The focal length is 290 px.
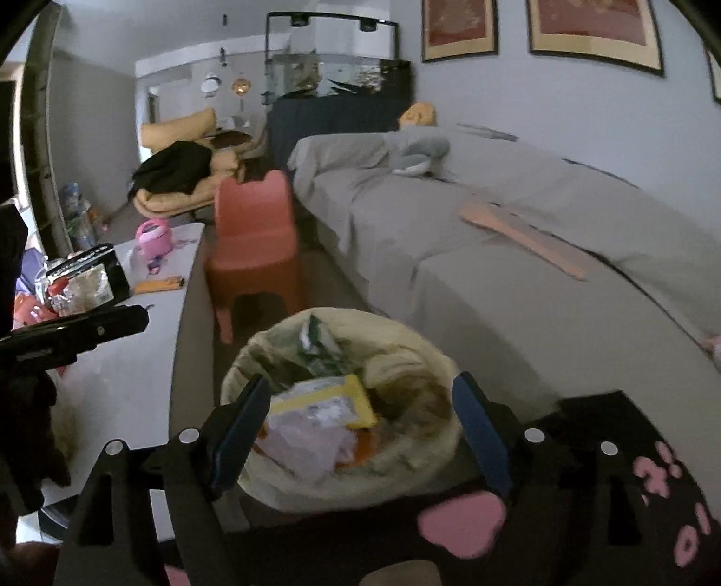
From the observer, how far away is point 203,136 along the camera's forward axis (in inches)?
70.29

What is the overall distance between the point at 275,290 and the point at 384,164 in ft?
3.587

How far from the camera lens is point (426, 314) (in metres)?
0.672

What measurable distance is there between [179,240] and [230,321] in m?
0.352

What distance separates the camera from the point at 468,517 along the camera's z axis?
173 mm

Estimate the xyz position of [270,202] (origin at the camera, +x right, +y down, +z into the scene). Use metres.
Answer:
(-0.352, -0.356, 1.054)

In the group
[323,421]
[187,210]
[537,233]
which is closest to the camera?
[323,421]

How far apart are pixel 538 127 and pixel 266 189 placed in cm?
124.3

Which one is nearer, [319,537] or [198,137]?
[319,537]

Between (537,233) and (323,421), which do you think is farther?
(537,233)

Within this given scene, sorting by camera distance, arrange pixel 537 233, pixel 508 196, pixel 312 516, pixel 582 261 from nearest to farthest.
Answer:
pixel 312 516 < pixel 582 261 < pixel 537 233 < pixel 508 196

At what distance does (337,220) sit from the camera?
112.5cm

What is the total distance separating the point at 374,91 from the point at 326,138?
2.196 ft

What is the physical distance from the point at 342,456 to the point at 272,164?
182.9 cm

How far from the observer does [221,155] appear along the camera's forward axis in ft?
5.327

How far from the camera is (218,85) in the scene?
3694 millimetres

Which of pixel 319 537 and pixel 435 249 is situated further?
pixel 435 249

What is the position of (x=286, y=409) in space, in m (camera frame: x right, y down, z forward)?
(-0.075, 0.118, 0.270)

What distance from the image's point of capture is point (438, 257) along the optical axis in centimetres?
69.1

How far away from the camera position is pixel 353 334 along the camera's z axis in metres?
0.334

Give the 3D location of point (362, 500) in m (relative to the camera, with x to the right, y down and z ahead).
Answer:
(0.002, 0.173, 0.195)

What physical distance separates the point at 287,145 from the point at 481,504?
185.9cm

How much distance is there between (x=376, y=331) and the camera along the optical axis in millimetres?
327
